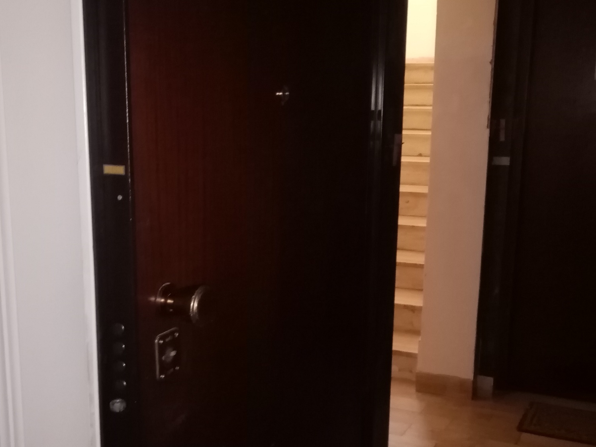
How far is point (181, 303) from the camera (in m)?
1.099
